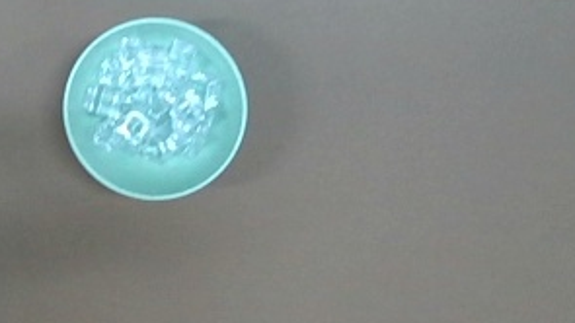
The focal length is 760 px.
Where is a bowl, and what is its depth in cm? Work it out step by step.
Location: (172, 176)
Edges: (63, 108), (246, 108)
Size in pixels = 246 - 63 = 183 px
Physical size ~ 14.1 cm
Depth = focal length * physical size / size in pixels = 760 * 14.1 / 183 = 58.6 cm
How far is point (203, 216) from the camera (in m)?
0.62
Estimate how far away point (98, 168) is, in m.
0.58
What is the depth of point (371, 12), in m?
0.60
